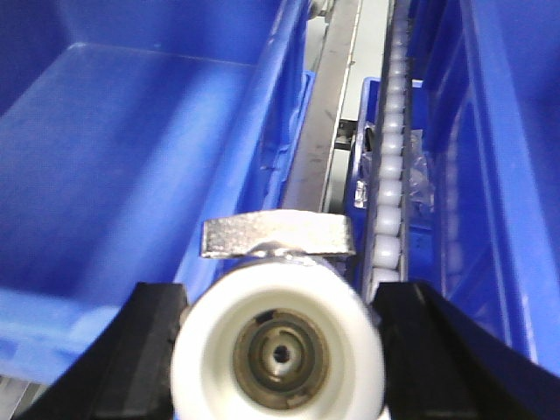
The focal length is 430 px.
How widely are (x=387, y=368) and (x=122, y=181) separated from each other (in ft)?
1.309

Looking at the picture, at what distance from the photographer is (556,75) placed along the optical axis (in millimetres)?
489

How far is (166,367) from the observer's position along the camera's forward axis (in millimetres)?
87

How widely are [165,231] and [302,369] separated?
0.335 m

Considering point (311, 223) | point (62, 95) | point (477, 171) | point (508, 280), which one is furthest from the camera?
point (62, 95)

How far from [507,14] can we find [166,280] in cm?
42.9

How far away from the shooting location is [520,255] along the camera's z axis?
0.193 meters

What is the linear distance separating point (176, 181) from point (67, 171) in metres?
0.114

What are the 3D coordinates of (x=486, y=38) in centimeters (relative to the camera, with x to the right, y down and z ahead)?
(14.6, -11.1, 30.7)

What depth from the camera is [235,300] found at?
94 millimetres

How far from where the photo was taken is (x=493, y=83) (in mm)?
277

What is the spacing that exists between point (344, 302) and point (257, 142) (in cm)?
17.9

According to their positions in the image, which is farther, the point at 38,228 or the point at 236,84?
the point at 236,84

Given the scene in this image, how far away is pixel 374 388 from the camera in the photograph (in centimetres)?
9.1

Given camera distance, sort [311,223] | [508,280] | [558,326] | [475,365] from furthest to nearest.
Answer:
[508,280] > [558,326] > [311,223] > [475,365]

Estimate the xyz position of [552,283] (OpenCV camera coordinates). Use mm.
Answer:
(113, 36, 181)

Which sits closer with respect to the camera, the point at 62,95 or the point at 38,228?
the point at 38,228

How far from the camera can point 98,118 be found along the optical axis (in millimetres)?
506

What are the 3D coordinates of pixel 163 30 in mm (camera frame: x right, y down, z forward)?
(-150, -214, 563)

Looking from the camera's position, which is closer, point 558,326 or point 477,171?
point 558,326

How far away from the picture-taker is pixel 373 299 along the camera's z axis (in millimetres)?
107

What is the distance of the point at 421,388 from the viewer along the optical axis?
75 millimetres

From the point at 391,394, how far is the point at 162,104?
0.488 meters
